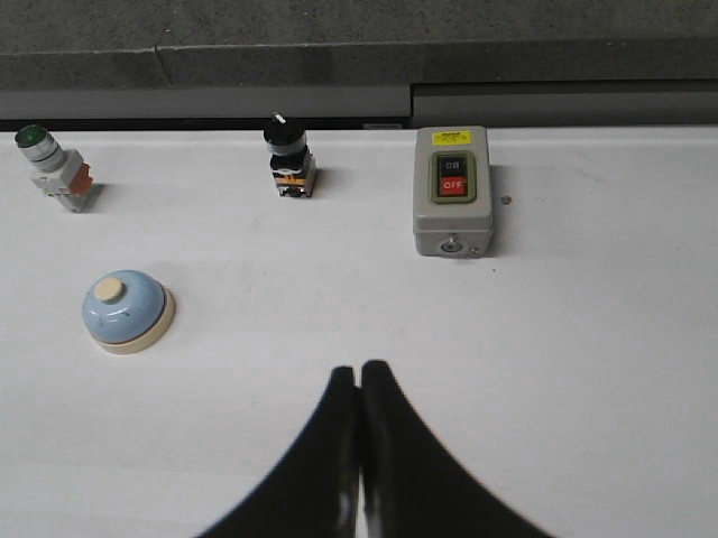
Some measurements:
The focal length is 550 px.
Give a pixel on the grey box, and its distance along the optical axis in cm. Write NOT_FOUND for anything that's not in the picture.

(451, 191), 41.0 cm

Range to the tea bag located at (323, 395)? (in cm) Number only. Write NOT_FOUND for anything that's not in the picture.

NOT_FOUND

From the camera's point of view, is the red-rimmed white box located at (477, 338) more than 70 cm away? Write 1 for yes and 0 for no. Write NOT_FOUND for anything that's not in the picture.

NOT_FOUND

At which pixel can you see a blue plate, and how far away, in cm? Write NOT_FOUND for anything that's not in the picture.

NOT_FOUND

